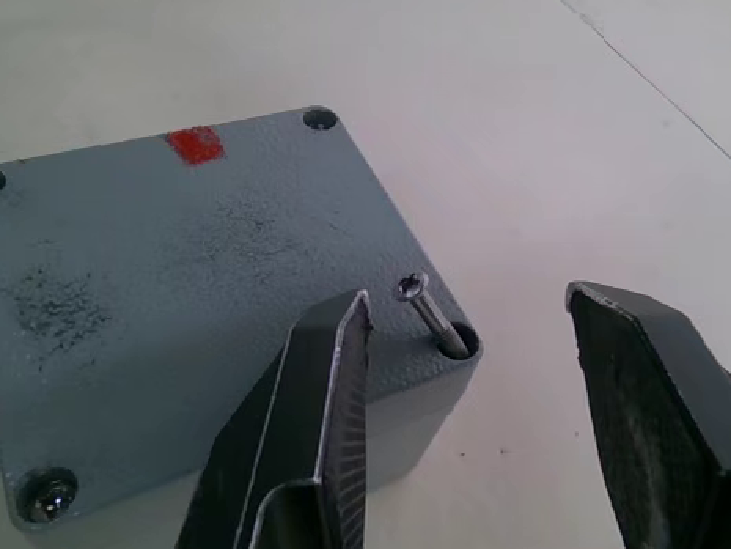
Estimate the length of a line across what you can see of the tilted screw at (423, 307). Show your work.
Real span ≈ 1.7 cm
Edges: (407, 277), (452, 359)
Span in pixels = √((452 − 407)² + (359 − 277)²) = 94 px
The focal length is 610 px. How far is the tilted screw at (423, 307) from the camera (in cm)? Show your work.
Distance from the camera = focal length × real span ÷ span in pixels = 610 × 1.7 ÷ 94 = 11.0 cm
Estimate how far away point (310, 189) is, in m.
0.13
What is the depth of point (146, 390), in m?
0.10
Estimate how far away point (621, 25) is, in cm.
32.8
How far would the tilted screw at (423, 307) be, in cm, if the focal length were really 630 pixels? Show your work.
Distance from the camera = focal length × real span ÷ span in pixels = 630 × 1.7 ÷ 94 = 11.4 cm
